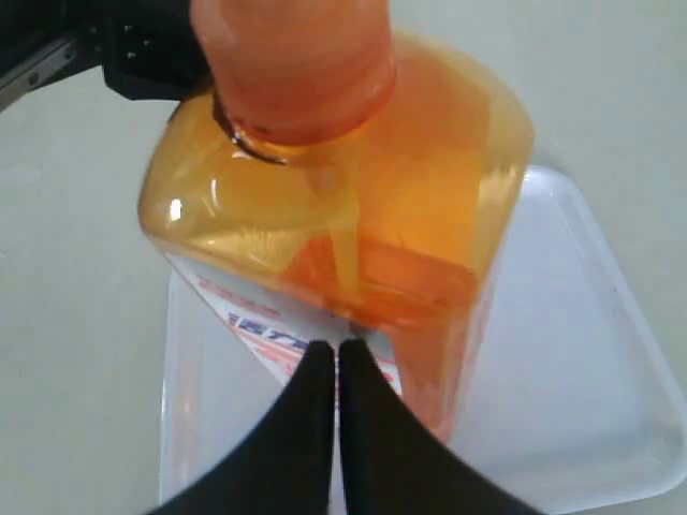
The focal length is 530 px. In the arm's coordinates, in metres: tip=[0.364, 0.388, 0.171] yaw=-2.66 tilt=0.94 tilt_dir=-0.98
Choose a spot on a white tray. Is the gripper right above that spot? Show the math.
White tray: pixel (573, 421)
Spot straight below the gripper: (376, 479)
Gap right in the picture ≈ 0.088 m
Gap up in the picture ≈ 0.024 m
Picture right, in the arm's axes = (cos(yaw), sin(yaw)) = (cos(-2.66), sin(-2.66)) = (-0.886, -0.463)
Picture up, in the arm's axes = (-sin(yaw), cos(yaw)) = (0.463, -0.886)
Move = gap right × picture right + gap up × picture up = 0.088 × (-0.886, -0.463) + 0.024 × (0.463, -0.886) = (-0.067, -0.062) m
New position = tip + move = (0.364, 0.388) + (-0.067, -0.062) = (0.297, 0.326) m
Distance to move = √((-0.067)² + (-0.062)²) = 0.091 m
Lined up (within 0.02 m)? 0.091 ≥ 0.02, so no
